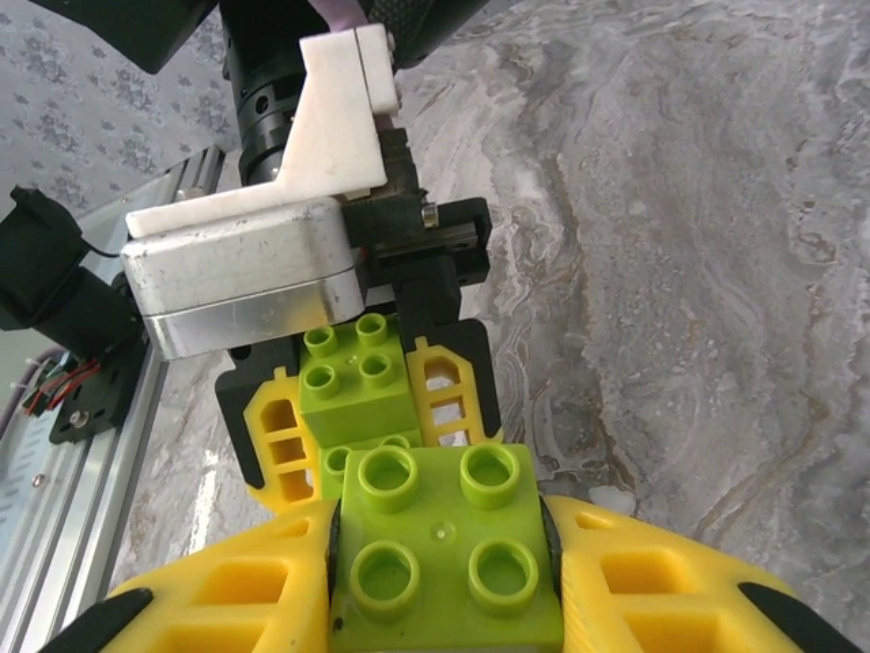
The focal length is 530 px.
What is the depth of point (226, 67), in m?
0.20
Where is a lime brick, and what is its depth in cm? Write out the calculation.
Position in the image: (445, 570)
Opposite edges: (339, 548), (547, 548)
Span in pixels = 547 − 339 = 208 px
True span ≈ 3.1 cm
Distance from the camera = focal length × true span / span in pixels = 530 × 3.1 / 208 = 7.9 cm
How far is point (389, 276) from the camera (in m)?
0.16
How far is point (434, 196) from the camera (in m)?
0.41
